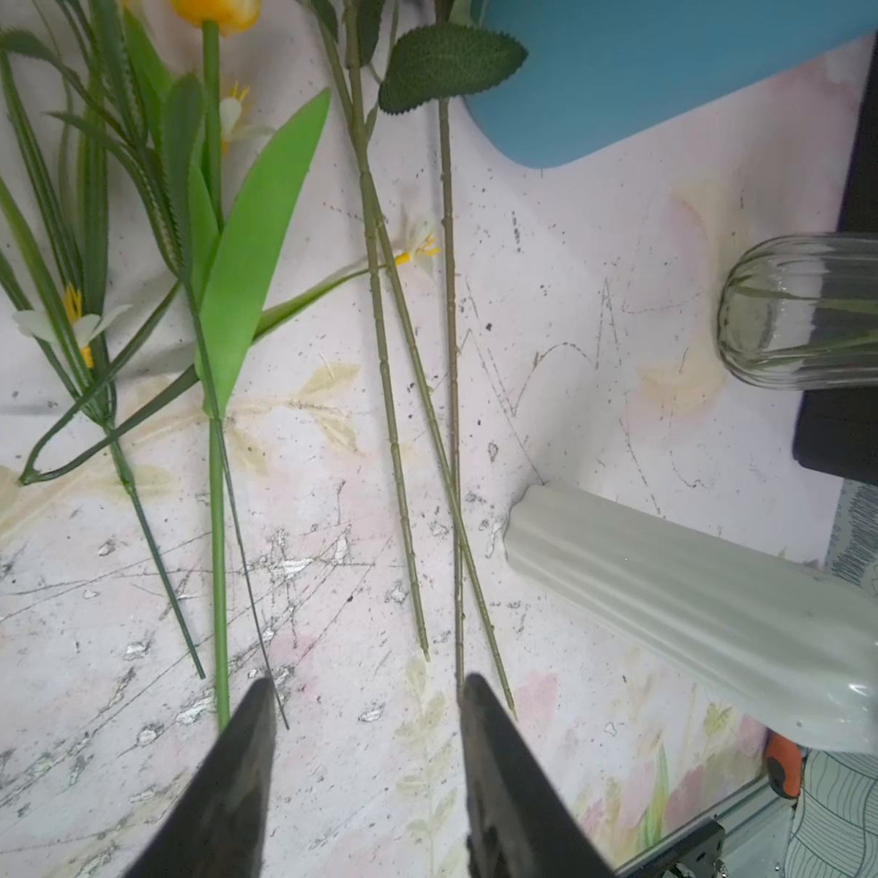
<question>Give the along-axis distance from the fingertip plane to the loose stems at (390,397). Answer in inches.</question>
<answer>5.9 inches</answer>
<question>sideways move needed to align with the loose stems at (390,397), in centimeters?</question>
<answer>1.0 centimeters to the right</answer>
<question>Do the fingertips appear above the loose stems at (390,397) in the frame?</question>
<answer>no</answer>
